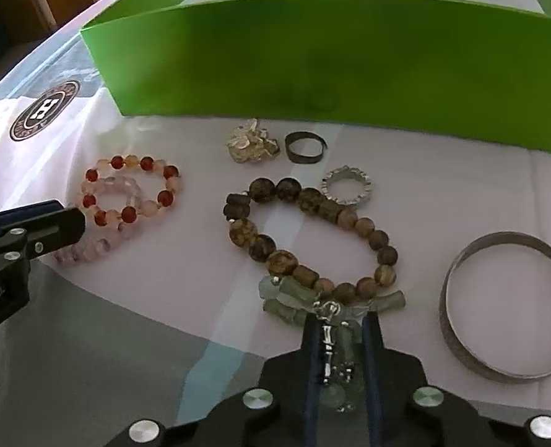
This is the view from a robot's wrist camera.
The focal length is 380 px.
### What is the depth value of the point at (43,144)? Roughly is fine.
About 26 centimetres.

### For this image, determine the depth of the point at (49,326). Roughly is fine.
About 16 centimetres.

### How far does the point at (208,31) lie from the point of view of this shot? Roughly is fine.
About 17 centimetres.

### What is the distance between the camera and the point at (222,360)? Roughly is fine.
About 13 centimetres.

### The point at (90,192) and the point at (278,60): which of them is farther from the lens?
The point at (90,192).

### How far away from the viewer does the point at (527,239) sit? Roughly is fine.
About 13 centimetres.

